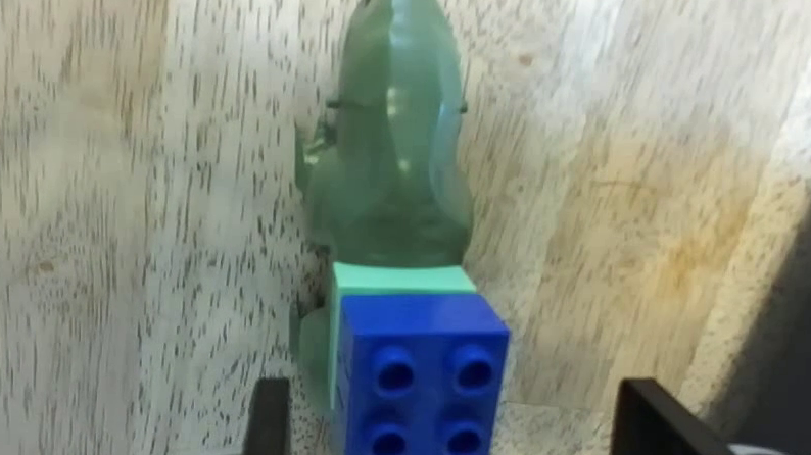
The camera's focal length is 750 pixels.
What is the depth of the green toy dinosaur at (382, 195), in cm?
19.4
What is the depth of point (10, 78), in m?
0.208
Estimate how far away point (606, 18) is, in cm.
21.9
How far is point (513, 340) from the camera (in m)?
0.257
